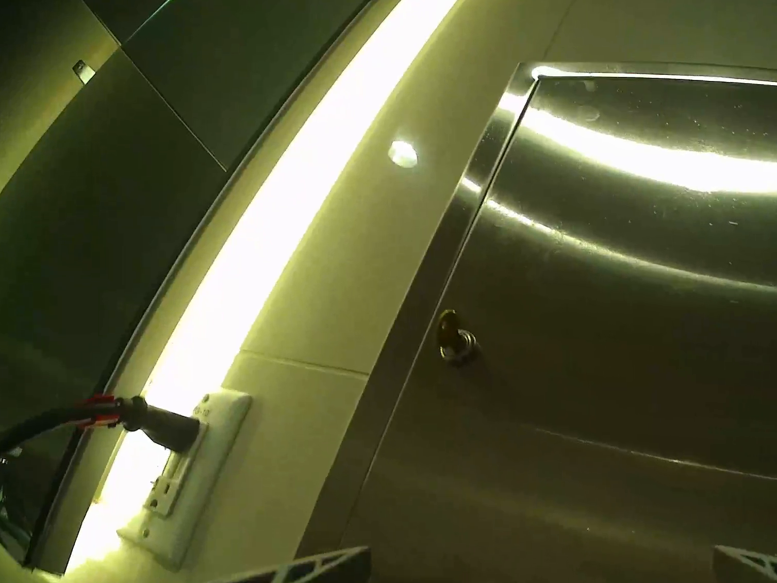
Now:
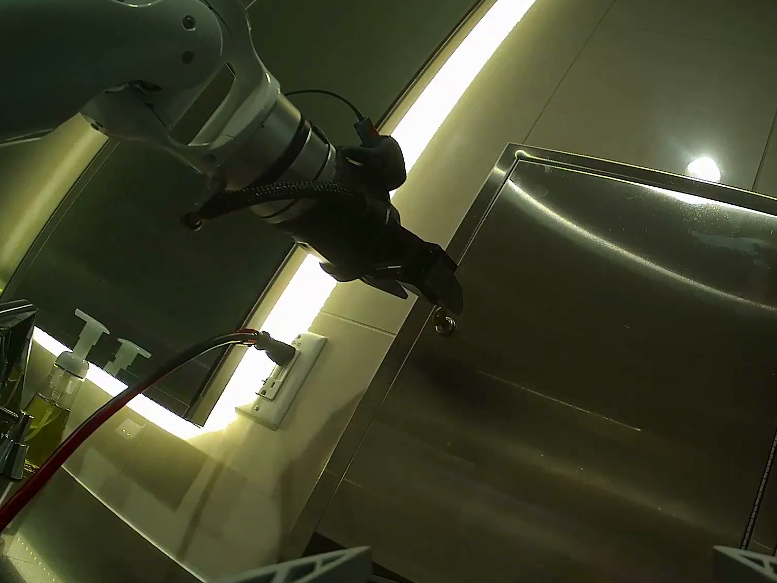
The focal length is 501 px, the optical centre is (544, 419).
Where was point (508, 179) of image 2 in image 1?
[529, 108]
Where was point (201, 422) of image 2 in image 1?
[59, 565]
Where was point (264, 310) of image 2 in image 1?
[141, 364]
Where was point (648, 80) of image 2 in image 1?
out of view
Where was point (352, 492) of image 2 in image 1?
out of view
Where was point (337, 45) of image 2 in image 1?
[263, 0]
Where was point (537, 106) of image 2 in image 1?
[551, 18]
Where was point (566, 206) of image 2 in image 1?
[635, 128]
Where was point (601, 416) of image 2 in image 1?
out of view
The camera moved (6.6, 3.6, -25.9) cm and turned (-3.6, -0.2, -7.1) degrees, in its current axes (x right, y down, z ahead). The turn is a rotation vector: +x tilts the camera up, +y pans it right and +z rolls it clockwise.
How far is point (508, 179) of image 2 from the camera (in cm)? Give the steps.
In image 1: (529, 108)
Lens distortion: too large to triangulate
Depth ≈ 61.4 cm
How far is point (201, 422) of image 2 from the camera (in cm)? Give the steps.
In image 1: (59, 565)
Lens distortion: too large to triangulate
Depth ≈ 52.6 cm
